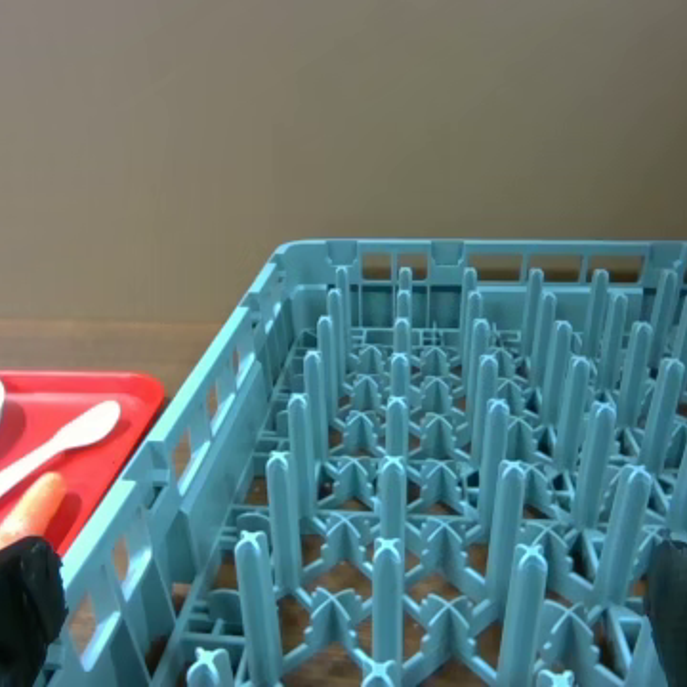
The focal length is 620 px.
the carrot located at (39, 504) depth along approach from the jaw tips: 21.8 centimeters.
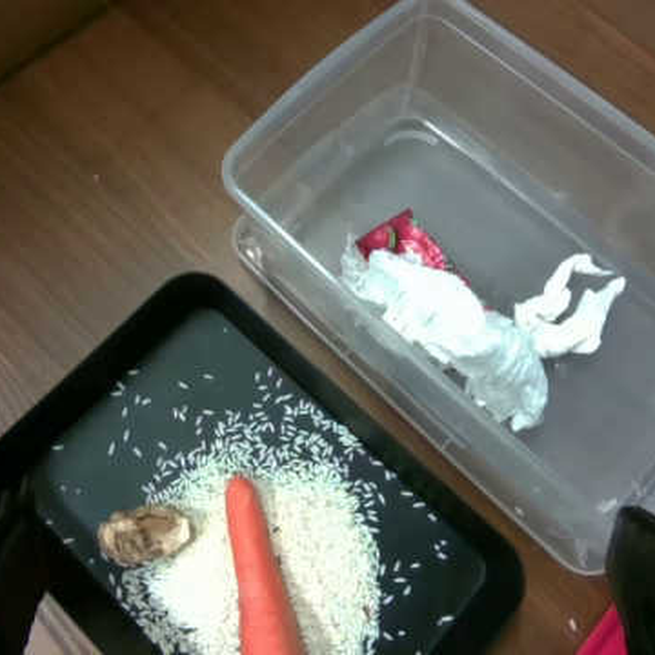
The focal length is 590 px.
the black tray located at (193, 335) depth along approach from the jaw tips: 27.8 centimeters.
